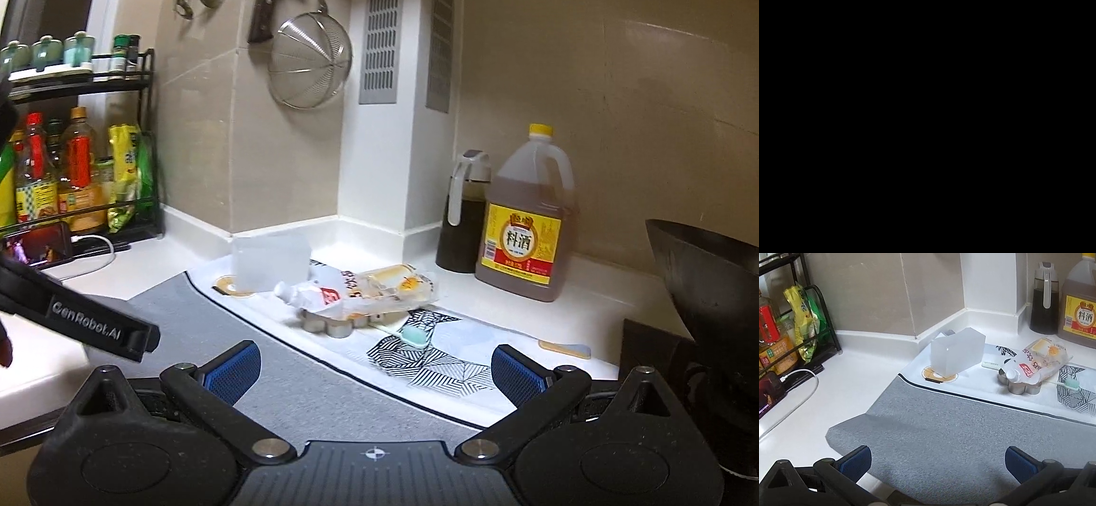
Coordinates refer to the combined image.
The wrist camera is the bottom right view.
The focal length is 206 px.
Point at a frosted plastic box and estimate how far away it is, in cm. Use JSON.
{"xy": [957, 354], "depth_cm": 35.1}
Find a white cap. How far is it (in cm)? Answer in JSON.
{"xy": [1012, 375], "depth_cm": 29.4}
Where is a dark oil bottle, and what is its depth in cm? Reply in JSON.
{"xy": [1044, 302], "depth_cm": 43.0}
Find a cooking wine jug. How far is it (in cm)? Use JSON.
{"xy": [1085, 304], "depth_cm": 37.4}
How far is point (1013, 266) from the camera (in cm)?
40.1
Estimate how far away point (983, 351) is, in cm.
39.2
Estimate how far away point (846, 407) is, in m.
0.353
